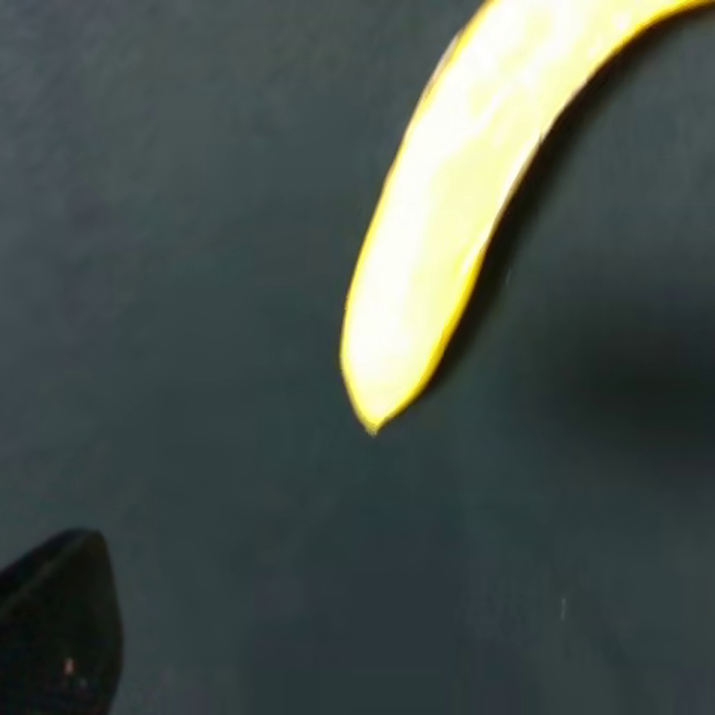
wrist-cam vertical offset from the tool axis to the banana (cm; count down as positive): -5.3
end effector advance needed to reach the banana (cm): 14.2
the banana lateral position vs fingertips (cm; positive means right): 1.2
